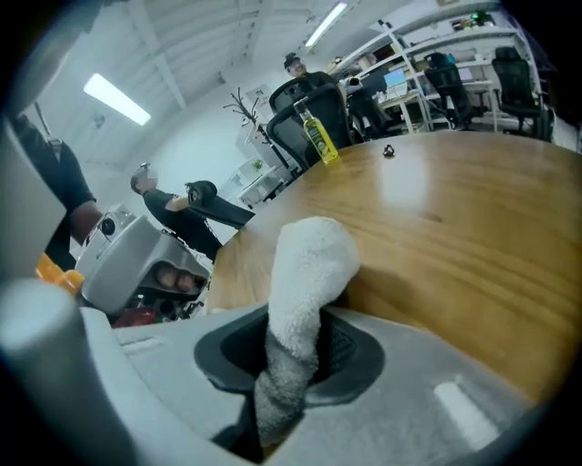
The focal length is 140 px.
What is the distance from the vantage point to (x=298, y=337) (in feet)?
0.236

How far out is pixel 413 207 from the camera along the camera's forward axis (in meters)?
0.126

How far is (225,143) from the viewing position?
7.091ft

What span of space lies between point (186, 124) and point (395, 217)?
11.072 feet

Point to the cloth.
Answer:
(306, 265)

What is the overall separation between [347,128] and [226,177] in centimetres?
230.3

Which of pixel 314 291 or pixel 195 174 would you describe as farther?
pixel 195 174

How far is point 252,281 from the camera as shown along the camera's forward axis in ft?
0.707

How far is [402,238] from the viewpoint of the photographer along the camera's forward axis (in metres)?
0.114

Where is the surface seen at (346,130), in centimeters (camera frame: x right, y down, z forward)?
(36.3, -69.6, 75.9)

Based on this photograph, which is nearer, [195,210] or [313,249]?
[313,249]

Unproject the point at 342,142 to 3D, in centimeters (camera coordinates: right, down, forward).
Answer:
(35.1, -63.9, 82.0)

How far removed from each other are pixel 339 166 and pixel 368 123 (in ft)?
7.021

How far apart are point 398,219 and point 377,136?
2427mm

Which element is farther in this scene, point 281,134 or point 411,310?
point 281,134

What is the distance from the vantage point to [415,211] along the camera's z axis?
12.1 centimetres

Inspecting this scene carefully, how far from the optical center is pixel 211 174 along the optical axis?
2.247 meters

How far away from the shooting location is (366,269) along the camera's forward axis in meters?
0.117
